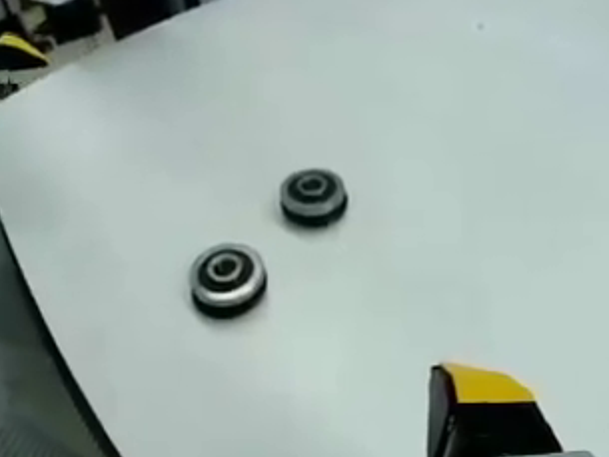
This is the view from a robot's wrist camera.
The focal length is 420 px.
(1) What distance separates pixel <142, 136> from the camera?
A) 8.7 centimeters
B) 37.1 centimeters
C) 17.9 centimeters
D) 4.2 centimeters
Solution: B
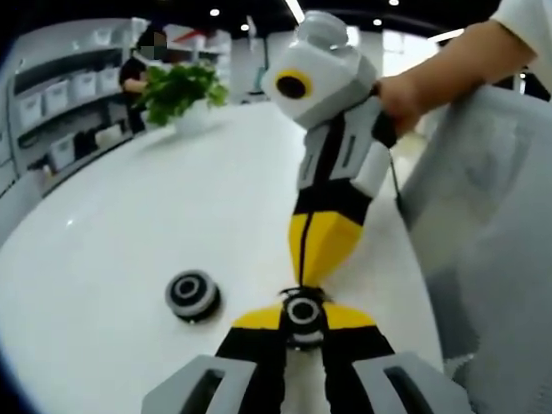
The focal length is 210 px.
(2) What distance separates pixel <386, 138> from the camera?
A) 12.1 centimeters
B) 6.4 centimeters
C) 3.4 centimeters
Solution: A
